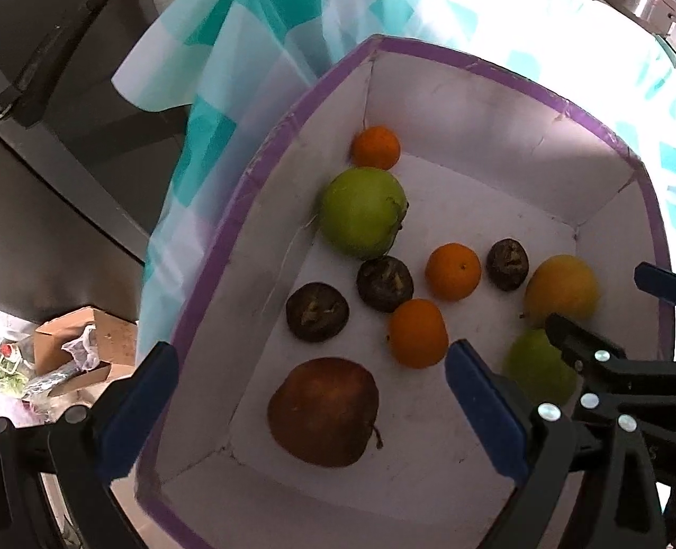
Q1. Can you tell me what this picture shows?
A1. A robot gripper is positioned over a white, purple-rimmed bin holding various round fruits and some dark, wrinkled round items, with a checked cloth beneath it.

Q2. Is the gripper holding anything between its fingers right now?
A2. No, nothing is gripped.

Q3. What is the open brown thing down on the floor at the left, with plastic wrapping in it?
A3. It is an open cardboard box.

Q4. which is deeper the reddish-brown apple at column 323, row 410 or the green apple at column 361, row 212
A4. green apple

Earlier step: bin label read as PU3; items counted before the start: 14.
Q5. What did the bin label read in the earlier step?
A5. The bin label read PU3.

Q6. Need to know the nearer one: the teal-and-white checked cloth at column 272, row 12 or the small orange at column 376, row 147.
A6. teal-and-white checked cloth

